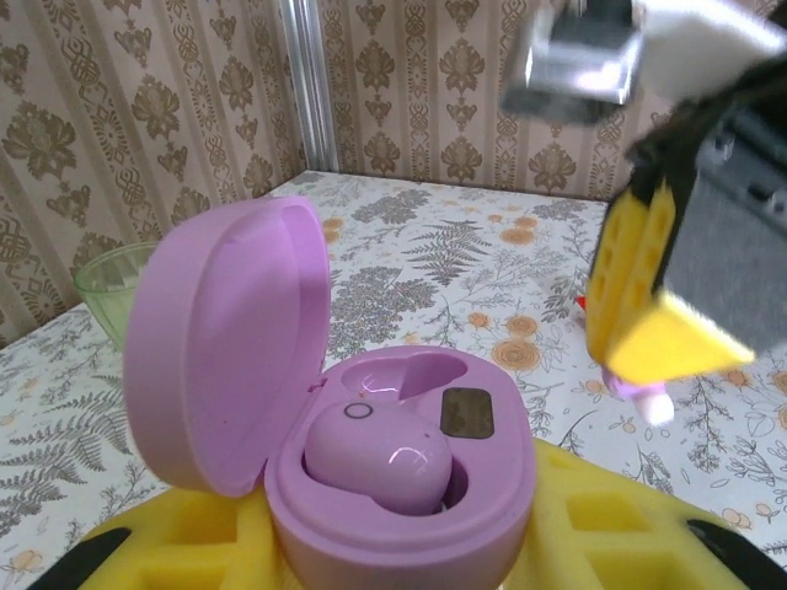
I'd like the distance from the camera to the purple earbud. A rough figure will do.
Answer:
Roughly 63mm from the viewpoint.
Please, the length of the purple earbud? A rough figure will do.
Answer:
It's about 21mm long.
